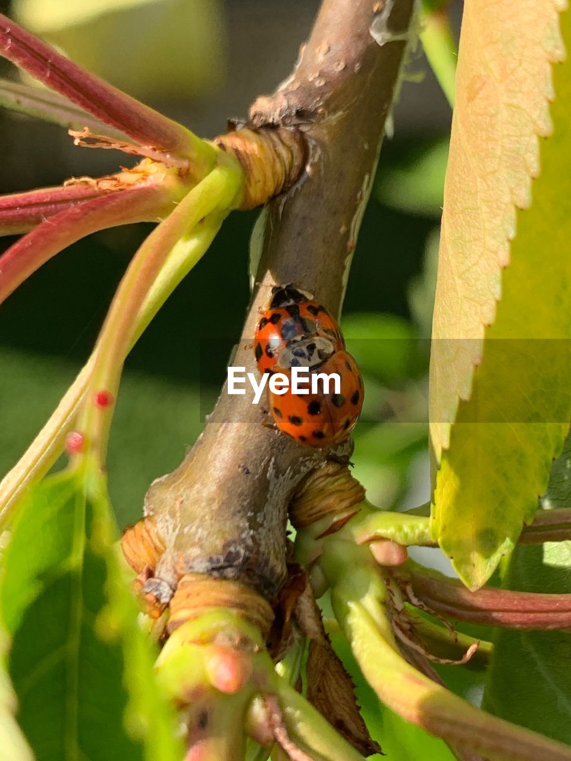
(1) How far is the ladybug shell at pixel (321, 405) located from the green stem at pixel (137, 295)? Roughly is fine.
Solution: 17 mm
